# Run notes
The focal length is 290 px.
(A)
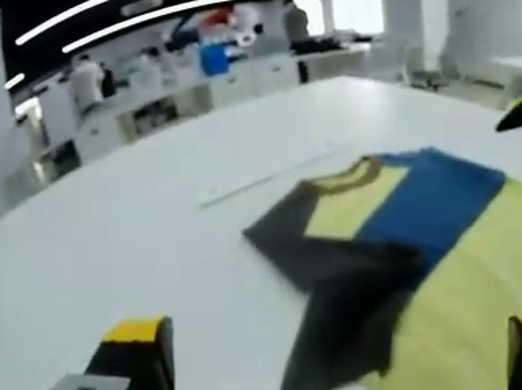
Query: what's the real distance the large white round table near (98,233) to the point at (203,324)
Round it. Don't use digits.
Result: thirty-one centimetres
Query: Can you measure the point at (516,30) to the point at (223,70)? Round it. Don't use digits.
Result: three hundred ninety centimetres
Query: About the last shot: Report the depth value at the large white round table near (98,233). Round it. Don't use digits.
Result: forty-five centimetres
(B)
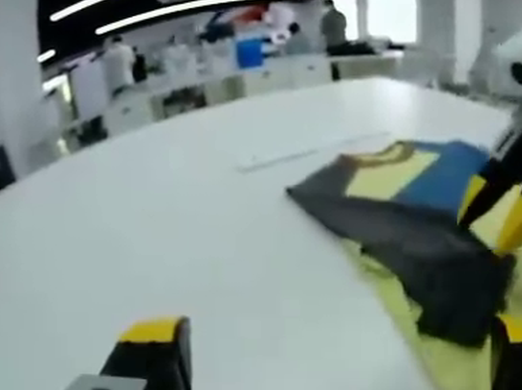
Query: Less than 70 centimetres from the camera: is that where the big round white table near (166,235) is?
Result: yes
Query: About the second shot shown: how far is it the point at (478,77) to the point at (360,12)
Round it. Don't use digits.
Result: three hundred fifty-nine centimetres
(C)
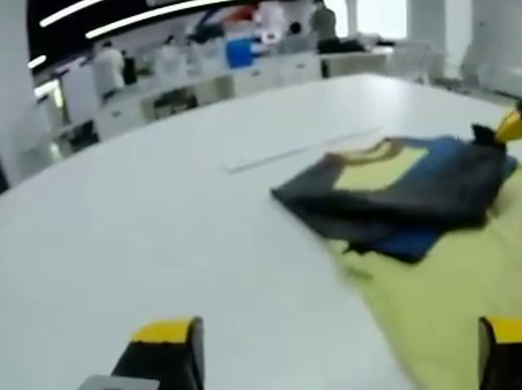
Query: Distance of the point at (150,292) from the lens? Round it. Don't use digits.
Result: twenty-six centimetres
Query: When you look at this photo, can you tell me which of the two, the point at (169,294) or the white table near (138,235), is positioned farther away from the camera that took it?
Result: the white table near (138,235)
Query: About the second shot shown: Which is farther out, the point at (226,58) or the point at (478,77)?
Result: the point at (478,77)
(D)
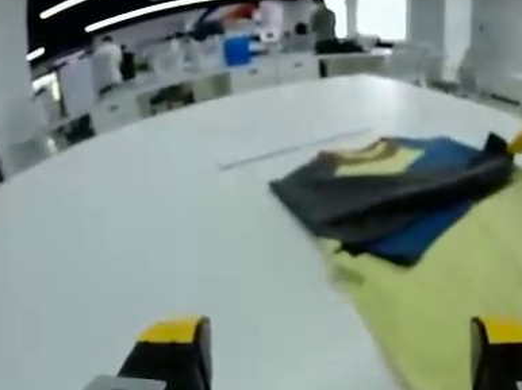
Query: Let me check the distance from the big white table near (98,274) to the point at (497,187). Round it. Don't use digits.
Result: forty-nine centimetres
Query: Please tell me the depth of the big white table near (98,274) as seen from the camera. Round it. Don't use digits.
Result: twenty-eight centimetres
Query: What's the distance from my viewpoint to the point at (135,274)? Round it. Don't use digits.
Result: twenty-seven centimetres
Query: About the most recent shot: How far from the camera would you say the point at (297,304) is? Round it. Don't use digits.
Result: twenty-one centimetres
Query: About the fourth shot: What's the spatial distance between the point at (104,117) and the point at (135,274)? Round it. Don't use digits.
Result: two hundred eleven centimetres
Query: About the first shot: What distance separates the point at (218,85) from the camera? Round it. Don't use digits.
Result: two hundred nineteen centimetres
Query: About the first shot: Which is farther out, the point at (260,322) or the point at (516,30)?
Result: the point at (516,30)
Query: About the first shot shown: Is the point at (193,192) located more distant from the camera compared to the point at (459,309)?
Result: yes
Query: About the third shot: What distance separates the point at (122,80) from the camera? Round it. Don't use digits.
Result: three hundred eighty-six centimetres
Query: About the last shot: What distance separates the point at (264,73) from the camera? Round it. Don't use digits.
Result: two hundred twenty-six centimetres
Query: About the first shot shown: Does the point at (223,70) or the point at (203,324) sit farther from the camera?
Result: the point at (223,70)
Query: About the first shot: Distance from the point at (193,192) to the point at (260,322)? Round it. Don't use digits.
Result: twenty-nine centimetres
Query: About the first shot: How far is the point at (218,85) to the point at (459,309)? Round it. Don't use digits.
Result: two hundred twenty-nine centimetres
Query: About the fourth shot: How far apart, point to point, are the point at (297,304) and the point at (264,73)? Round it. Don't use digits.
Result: two hundred thirty-two centimetres
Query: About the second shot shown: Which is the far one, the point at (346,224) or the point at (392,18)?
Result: the point at (392,18)
